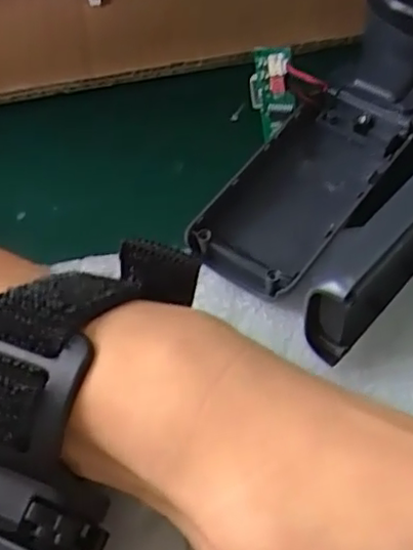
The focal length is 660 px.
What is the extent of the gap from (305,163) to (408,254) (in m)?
0.05

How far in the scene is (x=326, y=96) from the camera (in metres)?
0.25

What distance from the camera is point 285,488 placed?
0.408 ft

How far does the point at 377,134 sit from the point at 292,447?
0.16 metres

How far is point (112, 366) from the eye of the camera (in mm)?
142

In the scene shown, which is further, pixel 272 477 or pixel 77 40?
pixel 77 40

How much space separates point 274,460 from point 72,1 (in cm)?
27.3

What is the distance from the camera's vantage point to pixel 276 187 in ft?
0.79

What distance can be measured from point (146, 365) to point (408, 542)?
0.204 feet

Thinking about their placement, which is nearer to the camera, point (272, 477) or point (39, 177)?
point (272, 477)

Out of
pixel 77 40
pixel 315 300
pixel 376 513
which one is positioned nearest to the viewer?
pixel 376 513

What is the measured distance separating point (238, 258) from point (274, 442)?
0.341 ft

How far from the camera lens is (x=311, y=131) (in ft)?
0.83

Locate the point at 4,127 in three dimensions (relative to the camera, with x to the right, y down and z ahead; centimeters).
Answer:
(-9.3, -6.8, 31.1)

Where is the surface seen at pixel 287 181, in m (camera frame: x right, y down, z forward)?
(0.030, -0.034, 0.242)

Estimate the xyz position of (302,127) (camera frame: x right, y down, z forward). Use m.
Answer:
(0.037, -0.056, 0.252)

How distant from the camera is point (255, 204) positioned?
239 mm

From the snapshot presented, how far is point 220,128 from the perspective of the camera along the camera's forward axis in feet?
1.09

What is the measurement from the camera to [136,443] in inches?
5.34

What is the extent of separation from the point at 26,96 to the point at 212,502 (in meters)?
0.23

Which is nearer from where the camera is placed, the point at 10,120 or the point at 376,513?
the point at 376,513

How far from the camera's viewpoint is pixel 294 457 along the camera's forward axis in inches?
5.03

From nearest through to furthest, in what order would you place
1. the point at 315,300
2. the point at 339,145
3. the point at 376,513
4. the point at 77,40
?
the point at 376,513 → the point at 315,300 → the point at 339,145 → the point at 77,40
